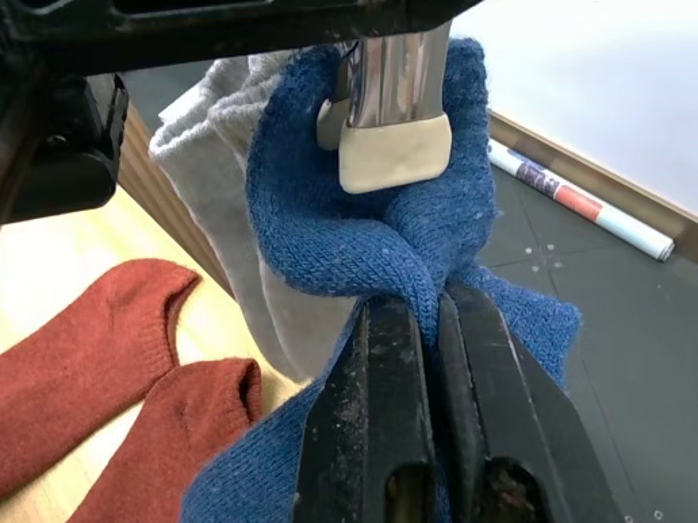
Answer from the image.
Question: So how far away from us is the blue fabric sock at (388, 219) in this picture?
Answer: It's about 105 millimeters away.

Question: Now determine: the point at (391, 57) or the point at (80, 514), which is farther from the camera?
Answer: I think the point at (80, 514).

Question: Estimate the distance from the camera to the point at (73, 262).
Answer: The camera is 369 millimeters from the point at (73, 262).

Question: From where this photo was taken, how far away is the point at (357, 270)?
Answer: That's 89 millimeters.

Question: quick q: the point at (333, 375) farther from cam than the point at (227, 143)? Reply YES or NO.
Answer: NO

